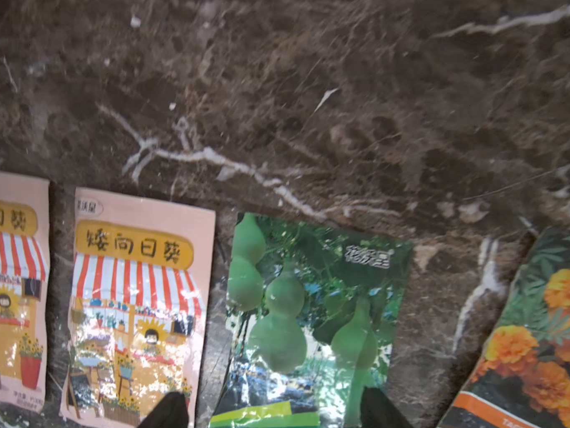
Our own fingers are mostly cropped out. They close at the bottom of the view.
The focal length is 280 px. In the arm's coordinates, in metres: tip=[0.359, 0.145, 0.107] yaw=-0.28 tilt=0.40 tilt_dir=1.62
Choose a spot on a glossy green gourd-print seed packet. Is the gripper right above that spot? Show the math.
Glossy green gourd-print seed packet: at (317, 281)
Spot straight below the gripper: (293, 315)
Error right in the picture ≈ 0.015 m
Error up in the picture ≈ 0.022 m
Picture right, in the arm's axes = (cos(yaw), sin(yaw)) = (cos(-0.28), sin(-0.28)) = (0.961, -0.276)
Picture up, in the arm's axes = (-sin(yaw), cos(yaw)) = (0.276, 0.961)
Move = error right * picture right + error up * picture up = 0.015 * (0.961, -0.276) + 0.022 * (0.276, 0.961) = (0.020, 0.017) m
Target = tip + move = (0.359, 0.145) + (0.020, 0.017) = (0.379, 0.162) m
Length of the move = sqrt(0.020^2 + 0.017^2) = 0.026 m
Lined up (within 0.02 m)? 0.026 >= 0.02, so no
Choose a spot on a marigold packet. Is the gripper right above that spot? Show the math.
Marigold packet: at (555, 423)
Spot straight below the gripper: (293, 315)
Error right in the picture ≈ 0.162 m
Error up in the picture ≈ -0.056 m
Picture right, in the arm's axes = (cos(yaw), sin(yaw)) = (cos(-0.28), sin(-0.28)) = (0.961, -0.276)
Picture up, in the arm's axes = (-sin(yaw), cos(yaw)) = (0.276, 0.961)
Move = error right * picture right + error up * picture up = 0.162 * (0.961, -0.276) + (-0.056) * (0.276, 0.961) = (0.140, -0.099) m
Target = tip + move = (0.359, 0.145) + (0.140, -0.099) = (0.499, 0.046) m
Length of the move = sqrt(0.140^2 + (-0.099)^2) = 0.171 m
Lined up (within 0.02 m)? 0.171 >= 0.02, so no
